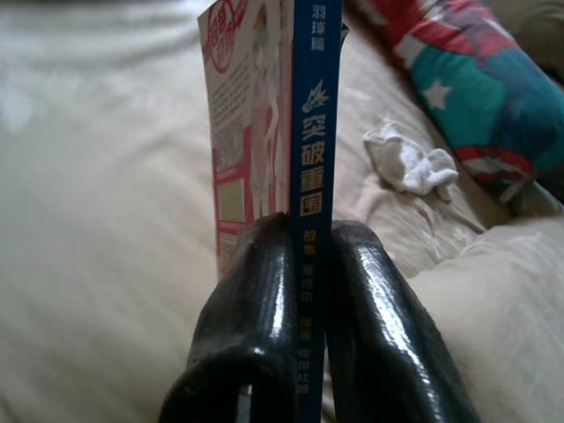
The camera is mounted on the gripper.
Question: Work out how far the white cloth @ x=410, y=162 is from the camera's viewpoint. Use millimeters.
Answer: 568

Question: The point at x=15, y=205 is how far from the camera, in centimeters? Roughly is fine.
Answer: 22

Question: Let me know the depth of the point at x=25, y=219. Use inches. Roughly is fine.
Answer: 9

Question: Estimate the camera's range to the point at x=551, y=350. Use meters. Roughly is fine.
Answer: 0.29

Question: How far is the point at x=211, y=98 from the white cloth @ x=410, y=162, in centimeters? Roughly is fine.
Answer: 44

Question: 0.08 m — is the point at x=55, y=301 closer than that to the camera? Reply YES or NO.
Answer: NO

